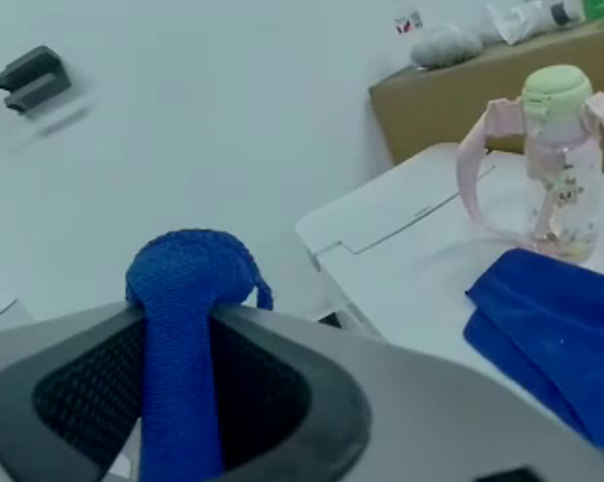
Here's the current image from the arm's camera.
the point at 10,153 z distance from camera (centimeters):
46.7
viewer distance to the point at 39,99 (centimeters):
44.5
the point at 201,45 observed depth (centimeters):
58.3
